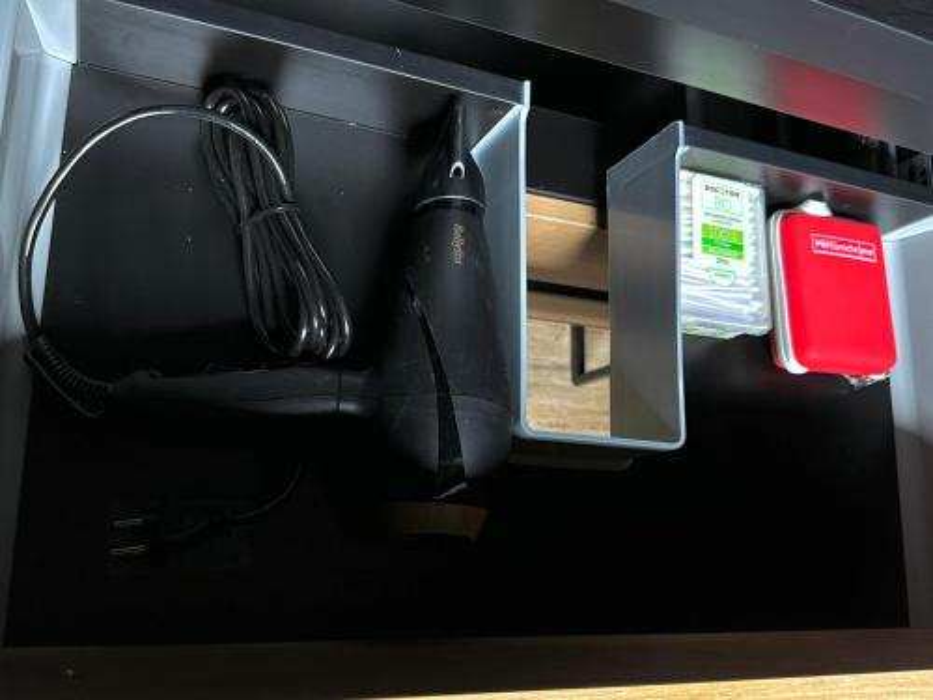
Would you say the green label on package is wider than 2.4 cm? Yes.
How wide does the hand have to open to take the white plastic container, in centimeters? About 5 cm.
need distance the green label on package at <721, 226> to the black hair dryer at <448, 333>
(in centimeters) About 23 cm.
